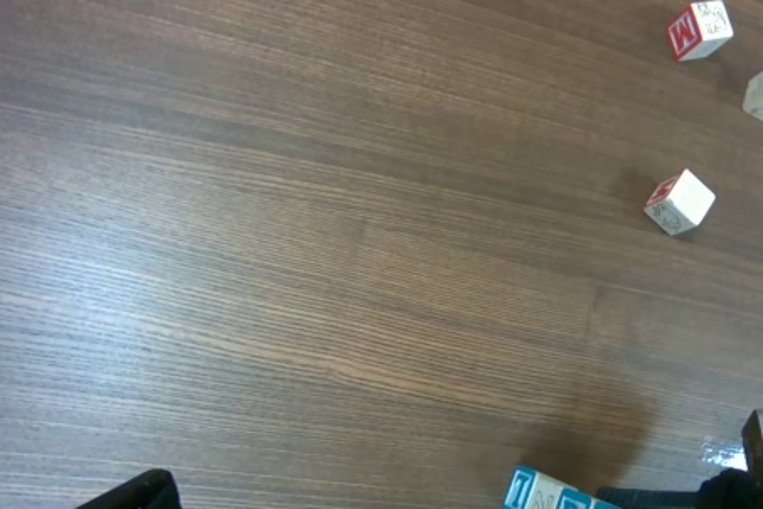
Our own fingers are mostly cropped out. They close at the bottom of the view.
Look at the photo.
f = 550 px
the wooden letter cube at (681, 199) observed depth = 37.2 cm.
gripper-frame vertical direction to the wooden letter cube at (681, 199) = Down.
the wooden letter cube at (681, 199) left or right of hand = Right.
